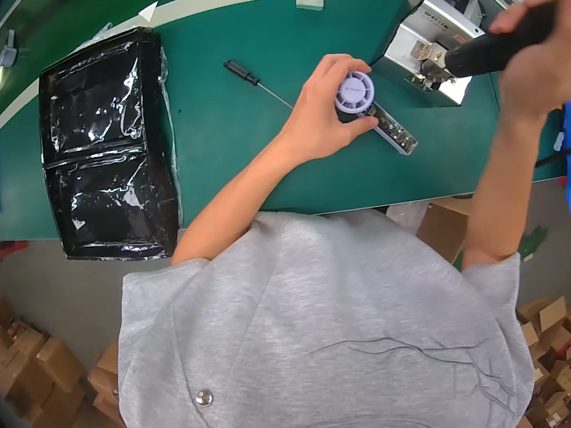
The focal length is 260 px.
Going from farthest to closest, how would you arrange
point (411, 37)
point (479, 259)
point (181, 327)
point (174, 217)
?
point (174, 217)
point (479, 259)
point (411, 37)
point (181, 327)

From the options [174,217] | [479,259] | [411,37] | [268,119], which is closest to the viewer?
[411,37]

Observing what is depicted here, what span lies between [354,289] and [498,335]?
17.5 centimetres

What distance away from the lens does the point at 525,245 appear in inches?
48.07

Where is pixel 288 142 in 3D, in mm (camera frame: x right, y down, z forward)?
(2, -81, 288)

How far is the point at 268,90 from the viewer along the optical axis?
0.338 metres

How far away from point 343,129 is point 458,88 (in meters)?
0.168

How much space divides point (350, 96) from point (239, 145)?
175 millimetres

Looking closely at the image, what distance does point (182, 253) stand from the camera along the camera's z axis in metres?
0.345

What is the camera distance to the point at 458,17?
0.168m

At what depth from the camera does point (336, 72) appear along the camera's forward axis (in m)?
0.258

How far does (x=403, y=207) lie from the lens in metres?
1.120

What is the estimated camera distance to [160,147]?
355 mm

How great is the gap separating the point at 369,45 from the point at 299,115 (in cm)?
16.1

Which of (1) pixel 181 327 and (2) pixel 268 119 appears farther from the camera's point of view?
(2) pixel 268 119

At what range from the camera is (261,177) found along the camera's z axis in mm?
307

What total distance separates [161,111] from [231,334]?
0.322 metres

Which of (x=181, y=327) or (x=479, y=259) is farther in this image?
(x=479, y=259)

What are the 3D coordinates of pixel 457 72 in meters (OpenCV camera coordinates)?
(0.159, -0.134, 0.179)

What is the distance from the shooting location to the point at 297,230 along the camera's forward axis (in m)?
0.333

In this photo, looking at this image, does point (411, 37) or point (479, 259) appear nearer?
point (411, 37)

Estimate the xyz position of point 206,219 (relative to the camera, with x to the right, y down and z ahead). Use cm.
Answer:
(-10.7, 0.9, 33.9)

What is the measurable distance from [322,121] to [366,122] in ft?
0.214
